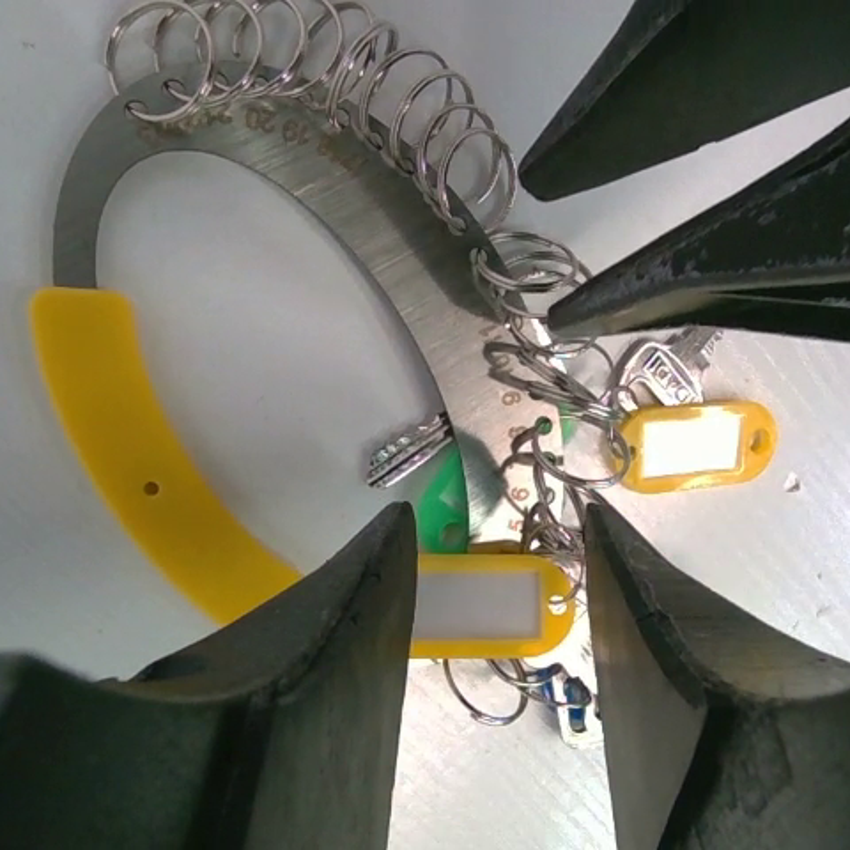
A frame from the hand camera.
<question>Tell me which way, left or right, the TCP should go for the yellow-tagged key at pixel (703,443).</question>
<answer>Right</answer>
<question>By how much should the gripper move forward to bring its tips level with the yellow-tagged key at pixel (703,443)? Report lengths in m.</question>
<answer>About 0.04 m</answer>
